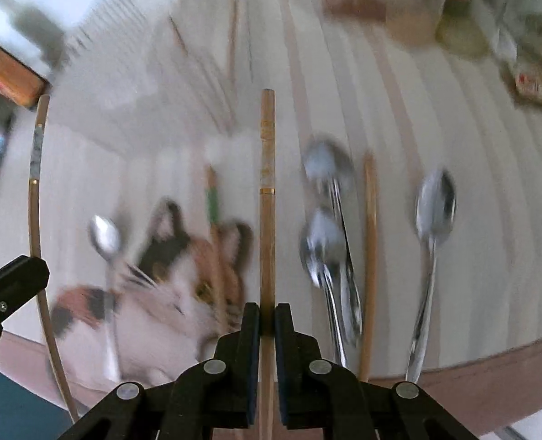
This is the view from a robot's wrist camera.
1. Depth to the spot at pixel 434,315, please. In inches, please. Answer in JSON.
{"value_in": 7.1}
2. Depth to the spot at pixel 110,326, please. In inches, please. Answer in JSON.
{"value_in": 9.0}
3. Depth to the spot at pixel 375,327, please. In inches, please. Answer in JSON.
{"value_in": 7.4}
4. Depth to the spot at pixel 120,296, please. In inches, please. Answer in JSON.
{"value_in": 9.2}
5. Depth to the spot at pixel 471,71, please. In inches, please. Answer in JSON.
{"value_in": 8.2}
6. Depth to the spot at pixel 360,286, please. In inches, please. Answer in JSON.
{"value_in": 7.8}
